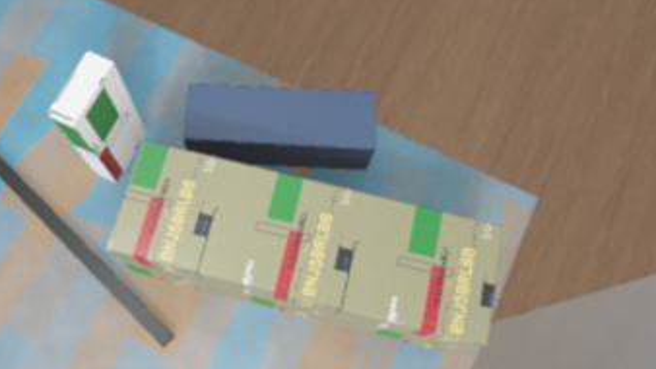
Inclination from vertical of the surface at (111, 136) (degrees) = 0
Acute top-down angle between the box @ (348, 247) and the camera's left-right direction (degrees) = 12
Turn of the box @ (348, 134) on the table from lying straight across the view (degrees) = 1
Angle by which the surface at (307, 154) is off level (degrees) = 89
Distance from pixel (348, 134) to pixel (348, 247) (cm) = 7.7
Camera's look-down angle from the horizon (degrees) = 70
